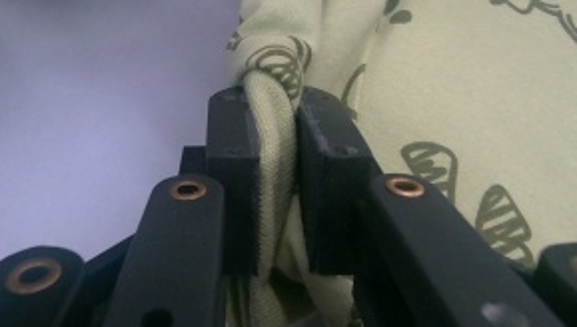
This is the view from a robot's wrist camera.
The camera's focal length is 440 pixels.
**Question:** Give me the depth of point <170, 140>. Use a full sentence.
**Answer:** The estimated depth of point <170, 140> from the camera is 5.7 in.

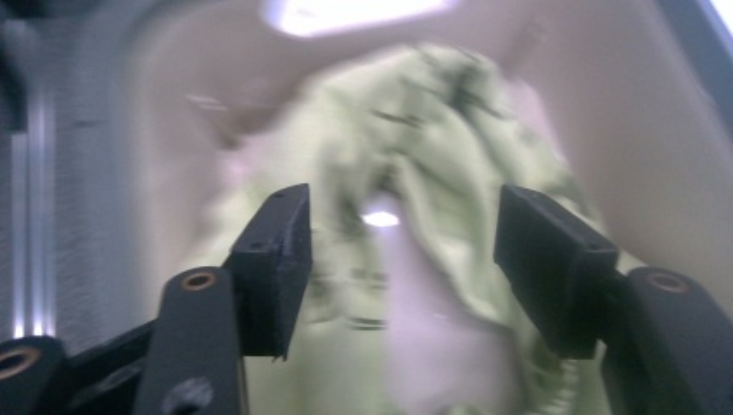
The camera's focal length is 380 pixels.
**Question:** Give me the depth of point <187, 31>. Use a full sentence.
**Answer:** The estimated depth of point <187, 31> from the camera is 5.4 in.

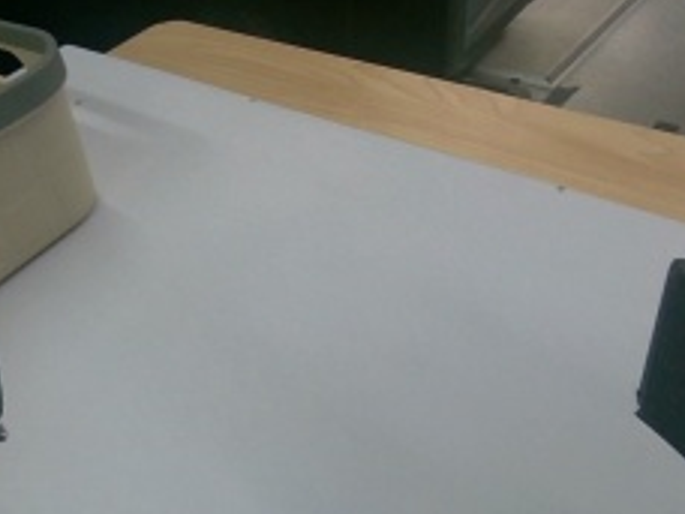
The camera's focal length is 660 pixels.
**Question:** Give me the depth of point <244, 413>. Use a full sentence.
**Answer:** The estimated depth of point <244, 413> from the camera is 9.7 in.

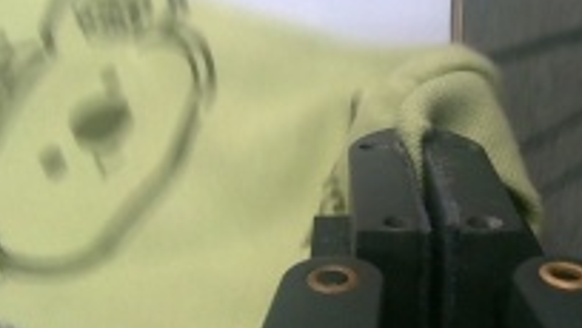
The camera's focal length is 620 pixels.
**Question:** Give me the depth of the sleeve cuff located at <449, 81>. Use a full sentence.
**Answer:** The estimated depth of the sleeve cuff located at <449, 81> from the camera is 4.6 in.

